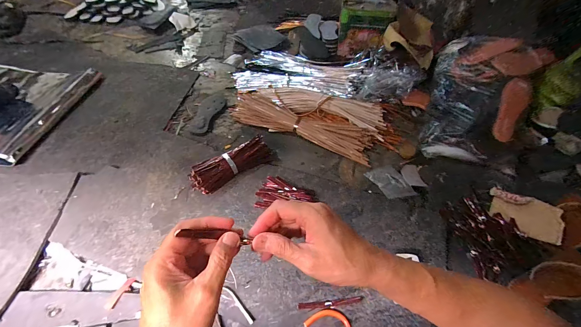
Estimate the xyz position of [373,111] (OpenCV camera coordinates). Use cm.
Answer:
(30.4, -19.2, 94.5)

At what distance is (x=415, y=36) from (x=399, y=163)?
0.694 metres

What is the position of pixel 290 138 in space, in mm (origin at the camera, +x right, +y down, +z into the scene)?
(-1, -93, 941)

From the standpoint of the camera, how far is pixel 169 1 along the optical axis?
1.614m

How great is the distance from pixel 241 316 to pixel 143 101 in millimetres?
947

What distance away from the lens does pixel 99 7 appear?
4.980 feet

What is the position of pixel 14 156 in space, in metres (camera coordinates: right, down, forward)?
(-0.910, -0.024, 0.852)

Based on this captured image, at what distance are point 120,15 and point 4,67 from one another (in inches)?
25.13

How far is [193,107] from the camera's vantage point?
107.0 cm

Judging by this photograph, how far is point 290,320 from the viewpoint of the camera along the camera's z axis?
572 mm

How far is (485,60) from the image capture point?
87.2 centimetres

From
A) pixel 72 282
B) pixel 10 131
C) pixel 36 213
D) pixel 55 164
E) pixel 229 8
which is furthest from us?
pixel 229 8

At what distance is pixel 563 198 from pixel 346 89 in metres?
0.871

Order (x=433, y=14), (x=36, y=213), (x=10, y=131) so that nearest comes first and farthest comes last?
1. (x=36, y=213)
2. (x=10, y=131)
3. (x=433, y=14)

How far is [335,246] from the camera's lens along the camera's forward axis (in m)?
0.255

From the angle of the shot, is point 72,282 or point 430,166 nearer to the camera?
point 72,282

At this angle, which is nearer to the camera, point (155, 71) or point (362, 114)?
point (362, 114)

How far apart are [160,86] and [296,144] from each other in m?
0.717

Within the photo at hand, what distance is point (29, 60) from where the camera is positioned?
4.216 feet

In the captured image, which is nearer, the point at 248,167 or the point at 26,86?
the point at 248,167

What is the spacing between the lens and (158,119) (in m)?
1.002

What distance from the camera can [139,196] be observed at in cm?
76.3

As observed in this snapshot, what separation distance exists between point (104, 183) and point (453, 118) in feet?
3.777
